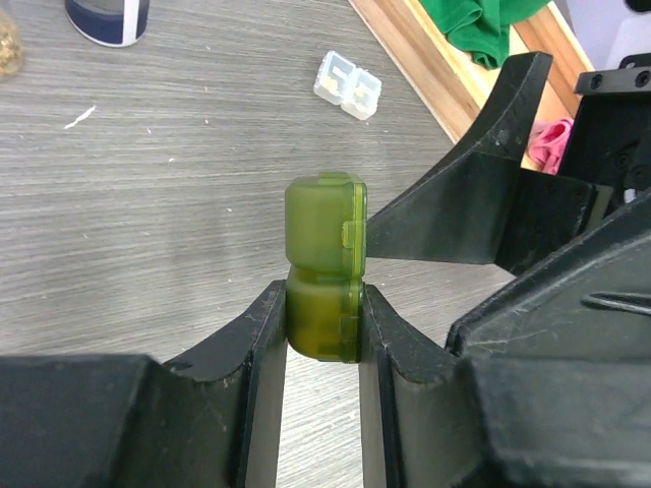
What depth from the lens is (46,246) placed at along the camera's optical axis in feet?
0.786

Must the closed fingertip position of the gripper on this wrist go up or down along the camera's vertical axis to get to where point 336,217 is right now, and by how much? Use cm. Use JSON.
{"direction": "up", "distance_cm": 2.5}

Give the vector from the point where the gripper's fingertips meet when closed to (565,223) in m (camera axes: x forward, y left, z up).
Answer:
(0.014, -0.102, 0.026)

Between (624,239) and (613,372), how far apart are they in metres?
0.078

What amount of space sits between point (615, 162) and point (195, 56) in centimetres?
28.7

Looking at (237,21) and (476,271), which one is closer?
(237,21)

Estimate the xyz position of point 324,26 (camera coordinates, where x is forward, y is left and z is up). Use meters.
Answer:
(0.374, 0.000, 0.207)

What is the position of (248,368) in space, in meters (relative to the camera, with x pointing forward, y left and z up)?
(0.073, 0.014, -0.023)

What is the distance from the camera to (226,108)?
12.28 inches

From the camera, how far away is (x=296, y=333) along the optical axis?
4.93 inches

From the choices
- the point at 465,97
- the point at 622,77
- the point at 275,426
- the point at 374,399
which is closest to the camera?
the point at 374,399

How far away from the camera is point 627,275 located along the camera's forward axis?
0.097 m

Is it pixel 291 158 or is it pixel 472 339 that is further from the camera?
pixel 291 158

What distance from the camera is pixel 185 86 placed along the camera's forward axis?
299 millimetres

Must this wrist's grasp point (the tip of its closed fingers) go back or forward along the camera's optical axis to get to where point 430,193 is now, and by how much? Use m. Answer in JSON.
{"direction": "forward", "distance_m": 0.026}

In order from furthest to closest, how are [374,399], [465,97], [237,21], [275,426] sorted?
[465,97] > [237,21] > [275,426] > [374,399]

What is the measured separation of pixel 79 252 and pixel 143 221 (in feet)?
0.141

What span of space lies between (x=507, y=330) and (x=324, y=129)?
288mm

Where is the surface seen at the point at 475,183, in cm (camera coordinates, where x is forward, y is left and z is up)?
(18.0, -6.8, 2.8)

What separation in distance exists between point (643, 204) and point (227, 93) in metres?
0.290

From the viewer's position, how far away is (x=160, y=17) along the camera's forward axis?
0.982 ft

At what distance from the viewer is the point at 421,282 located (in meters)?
0.375

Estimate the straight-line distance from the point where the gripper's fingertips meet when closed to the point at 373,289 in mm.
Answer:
23

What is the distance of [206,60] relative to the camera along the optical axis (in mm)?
311

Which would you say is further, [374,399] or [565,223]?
[565,223]

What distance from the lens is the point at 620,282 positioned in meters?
0.097

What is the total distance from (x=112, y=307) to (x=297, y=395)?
0.144m
